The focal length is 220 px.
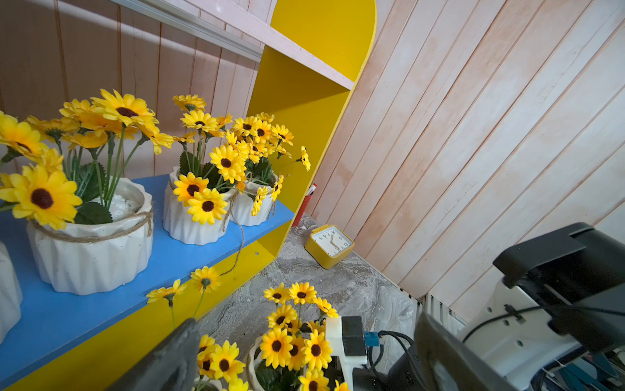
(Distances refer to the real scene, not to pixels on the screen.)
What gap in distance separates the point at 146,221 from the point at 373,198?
64.3 centimetres

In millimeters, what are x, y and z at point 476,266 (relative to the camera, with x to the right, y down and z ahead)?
(493, 180, 636)

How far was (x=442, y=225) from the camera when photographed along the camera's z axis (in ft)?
2.150

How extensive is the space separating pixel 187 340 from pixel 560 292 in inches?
13.48

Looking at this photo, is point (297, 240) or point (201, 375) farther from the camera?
point (297, 240)

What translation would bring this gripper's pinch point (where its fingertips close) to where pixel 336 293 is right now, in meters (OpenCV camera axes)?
(0.073, 0.169, 0.453)

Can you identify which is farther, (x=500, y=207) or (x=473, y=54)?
(x=500, y=207)

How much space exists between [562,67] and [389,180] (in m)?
0.421

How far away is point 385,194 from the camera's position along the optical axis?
0.715 metres

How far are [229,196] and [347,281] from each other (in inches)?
16.76

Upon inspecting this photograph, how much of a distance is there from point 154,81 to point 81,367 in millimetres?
459

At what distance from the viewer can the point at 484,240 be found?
0.613 m

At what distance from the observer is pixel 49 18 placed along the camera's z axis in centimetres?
30.7

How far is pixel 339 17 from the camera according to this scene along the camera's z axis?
1.140 feet

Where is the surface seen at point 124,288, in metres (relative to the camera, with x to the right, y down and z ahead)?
(-0.193, 0.087, 0.231)

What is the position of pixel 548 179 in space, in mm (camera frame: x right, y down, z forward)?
(576, -47, 520)

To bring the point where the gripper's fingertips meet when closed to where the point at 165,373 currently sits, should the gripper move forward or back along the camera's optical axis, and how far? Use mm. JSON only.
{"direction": "back", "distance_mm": 27}

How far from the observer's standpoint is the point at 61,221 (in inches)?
5.26

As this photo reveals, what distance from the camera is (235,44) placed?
1.730 ft

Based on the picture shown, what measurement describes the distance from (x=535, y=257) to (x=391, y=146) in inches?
19.46

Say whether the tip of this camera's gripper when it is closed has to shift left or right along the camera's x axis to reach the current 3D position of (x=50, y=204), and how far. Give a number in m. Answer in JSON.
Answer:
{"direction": "left", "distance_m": 0.156}

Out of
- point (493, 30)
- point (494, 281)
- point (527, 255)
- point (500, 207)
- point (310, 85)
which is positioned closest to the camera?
point (527, 255)

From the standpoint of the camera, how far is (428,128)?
2.032 ft

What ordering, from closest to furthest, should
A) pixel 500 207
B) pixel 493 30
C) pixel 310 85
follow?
pixel 310 85
pixel 493 30
pixel 500 207

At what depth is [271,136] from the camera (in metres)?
0.328

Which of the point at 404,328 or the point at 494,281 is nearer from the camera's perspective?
the point at 404,328

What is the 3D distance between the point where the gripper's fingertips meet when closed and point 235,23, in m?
0.181
